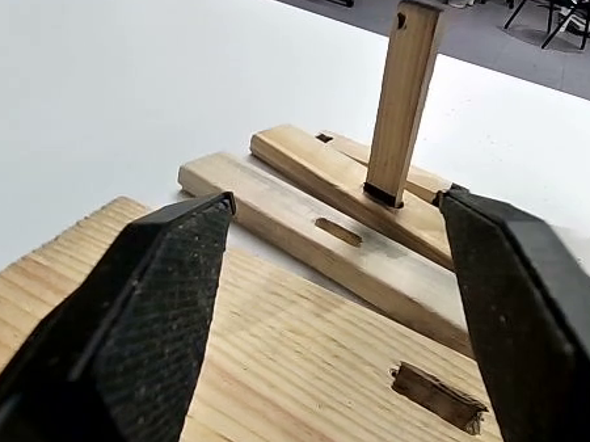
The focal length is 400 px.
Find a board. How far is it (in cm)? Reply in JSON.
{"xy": [408, 287], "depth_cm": 20.0}
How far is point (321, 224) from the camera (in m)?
0.232
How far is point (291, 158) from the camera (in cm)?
27.2
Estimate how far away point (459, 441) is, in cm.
14.4
